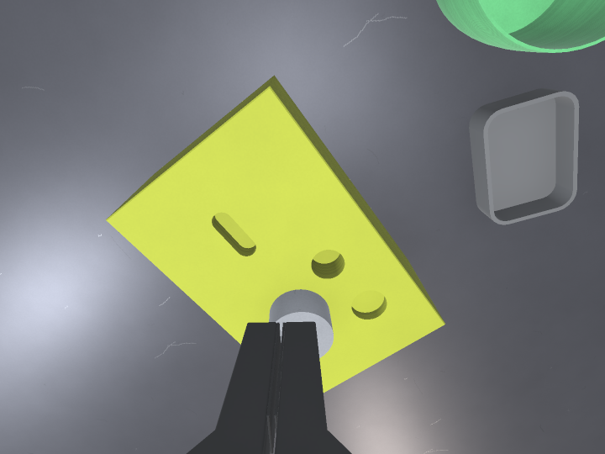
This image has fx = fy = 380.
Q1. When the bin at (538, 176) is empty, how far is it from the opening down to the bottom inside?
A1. About 0.6 inches

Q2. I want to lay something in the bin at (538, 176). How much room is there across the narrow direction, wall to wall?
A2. About 1.7 inches

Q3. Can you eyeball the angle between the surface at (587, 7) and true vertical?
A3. About 7 degrees

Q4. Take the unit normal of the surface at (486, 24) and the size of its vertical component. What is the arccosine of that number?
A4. About 90 degrees

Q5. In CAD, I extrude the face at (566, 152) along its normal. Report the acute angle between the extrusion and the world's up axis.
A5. About 90 degrees

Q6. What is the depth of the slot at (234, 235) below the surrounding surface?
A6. About 0.3 inches

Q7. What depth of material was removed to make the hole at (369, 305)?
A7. About 0.2 inches

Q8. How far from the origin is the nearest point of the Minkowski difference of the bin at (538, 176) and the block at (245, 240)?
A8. About 2.0 inches

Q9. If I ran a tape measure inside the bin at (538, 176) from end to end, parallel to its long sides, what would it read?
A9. About 2.4 inches

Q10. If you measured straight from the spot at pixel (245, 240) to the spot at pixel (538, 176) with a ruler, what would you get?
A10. About 6.7 inches

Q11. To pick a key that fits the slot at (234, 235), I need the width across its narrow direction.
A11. About 0.3 inches

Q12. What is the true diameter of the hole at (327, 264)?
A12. About 0.6 inches

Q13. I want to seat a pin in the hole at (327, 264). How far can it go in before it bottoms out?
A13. About 0.5 inches

